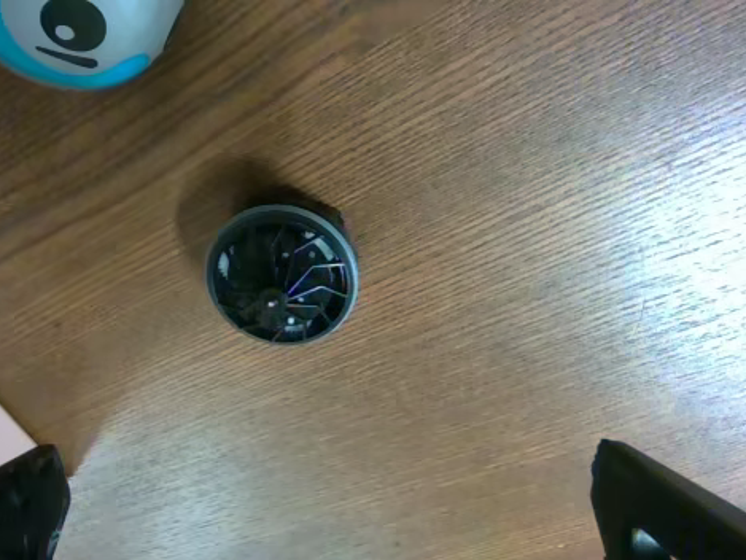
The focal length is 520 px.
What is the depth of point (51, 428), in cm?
25.2
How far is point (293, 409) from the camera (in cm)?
22.9
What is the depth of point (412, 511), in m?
0.249
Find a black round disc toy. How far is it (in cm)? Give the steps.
Position in the image: (282, 268)
Endpoints: (207, 274), (357, 274)
Size in pixels = 357 - 207 = 150 px
True size ~ 5.1 cm
Distance from the camera = focal length * true size / size in pixels = 520 * 5.1 / 150 = 17.7 cm
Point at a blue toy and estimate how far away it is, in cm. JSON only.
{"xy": [81, 45], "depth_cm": 12.2}
